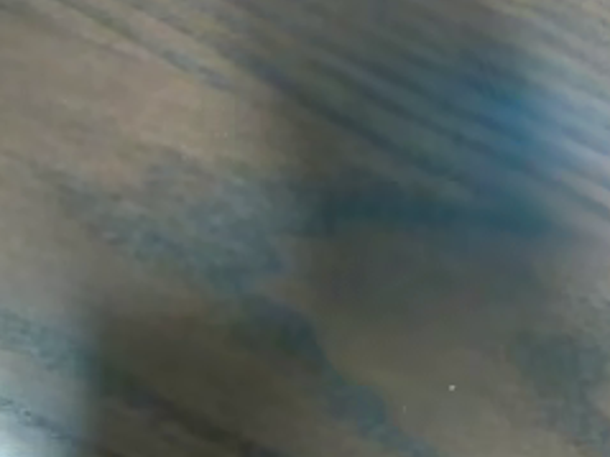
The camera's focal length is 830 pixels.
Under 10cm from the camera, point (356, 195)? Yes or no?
no

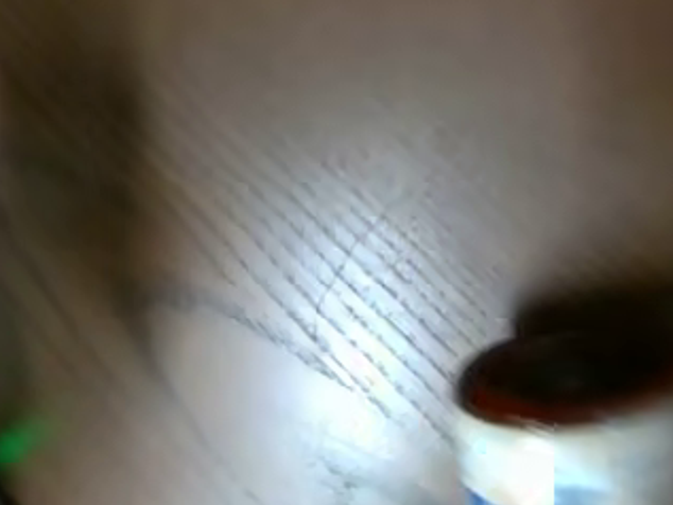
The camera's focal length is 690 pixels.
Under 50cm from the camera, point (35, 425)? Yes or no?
yes

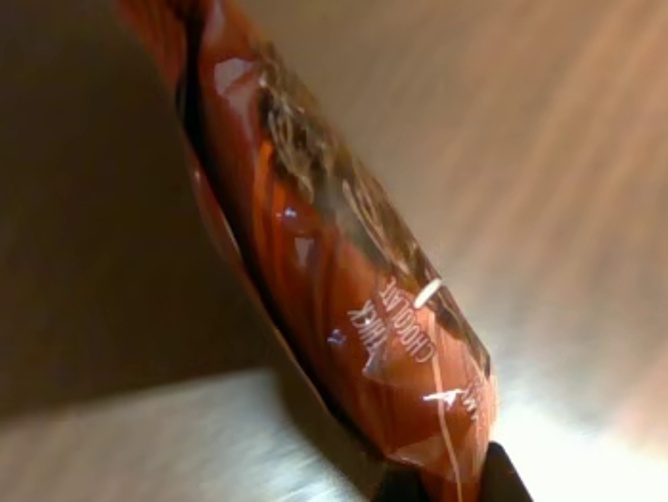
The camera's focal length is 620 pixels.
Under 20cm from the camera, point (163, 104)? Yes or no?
yes

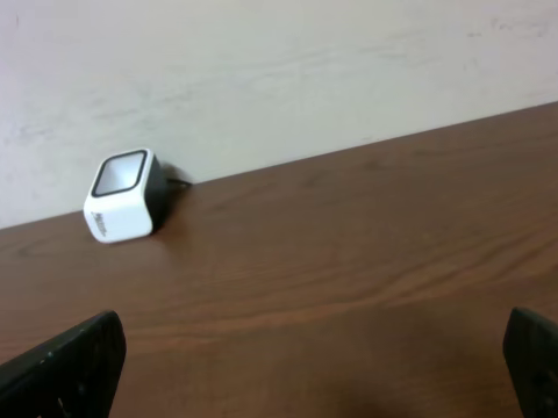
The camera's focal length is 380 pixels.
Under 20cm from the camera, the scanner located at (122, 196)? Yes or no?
no

